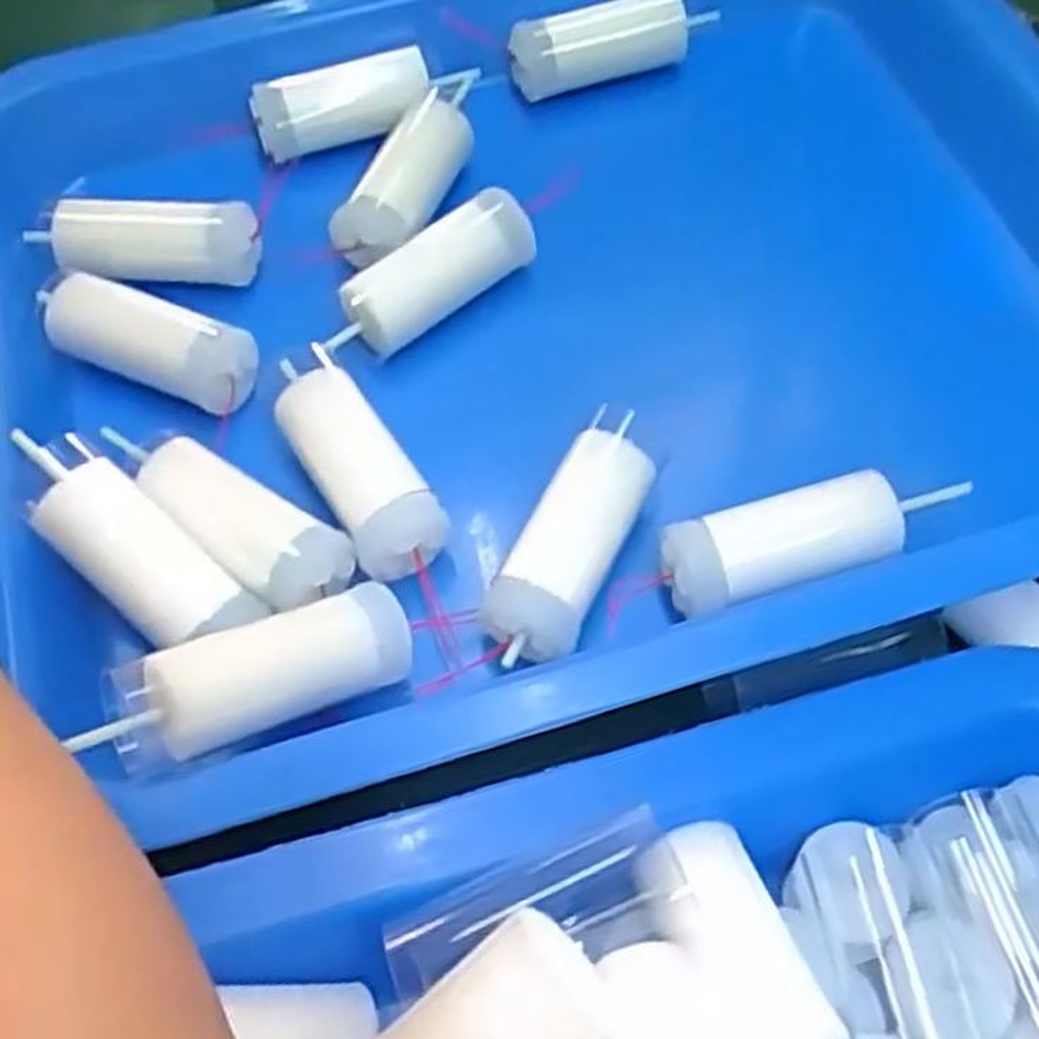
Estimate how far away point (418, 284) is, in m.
0.262
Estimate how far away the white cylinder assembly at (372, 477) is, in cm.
24.3
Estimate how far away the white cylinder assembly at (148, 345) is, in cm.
25.9
